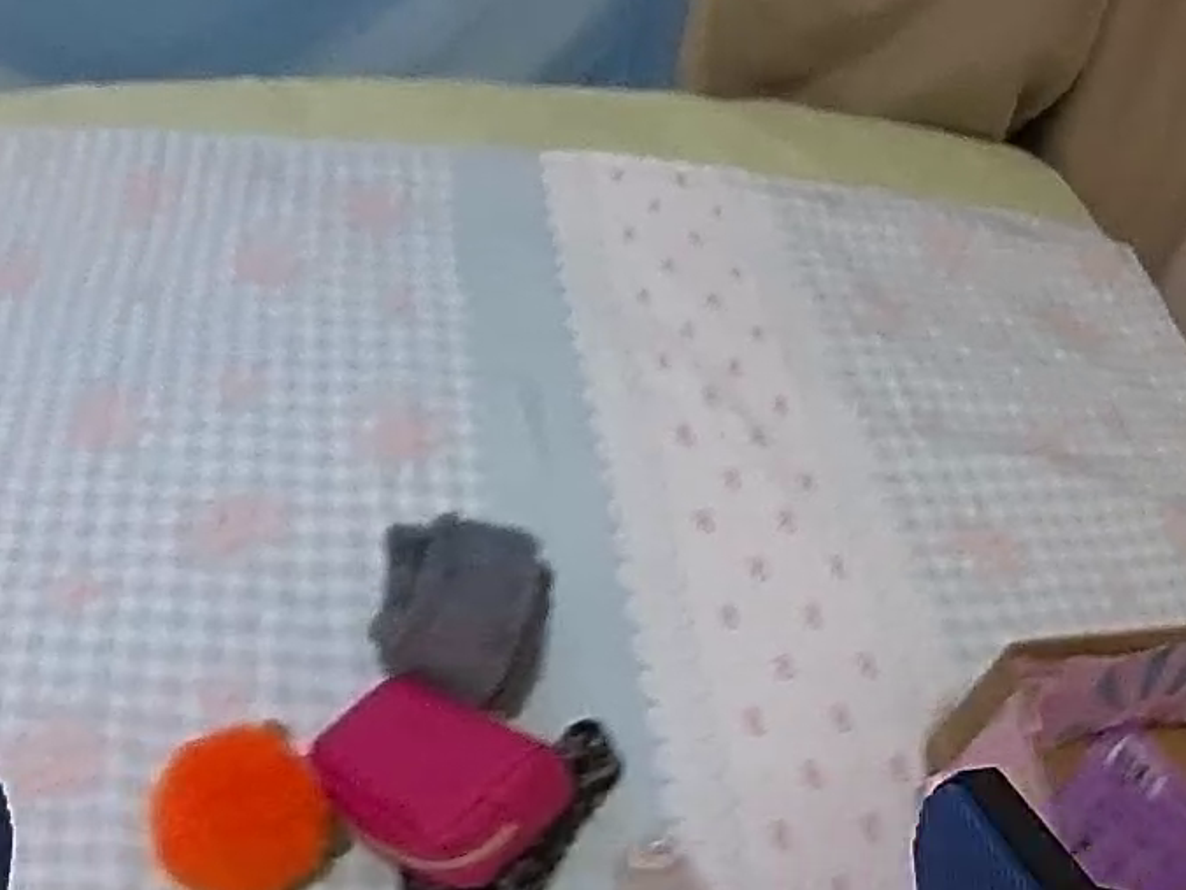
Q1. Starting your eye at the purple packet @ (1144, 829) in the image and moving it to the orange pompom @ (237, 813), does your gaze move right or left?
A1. Left

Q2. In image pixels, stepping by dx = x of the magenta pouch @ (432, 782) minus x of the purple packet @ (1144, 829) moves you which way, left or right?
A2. Left

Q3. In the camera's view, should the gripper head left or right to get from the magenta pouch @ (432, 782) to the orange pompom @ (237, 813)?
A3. Left

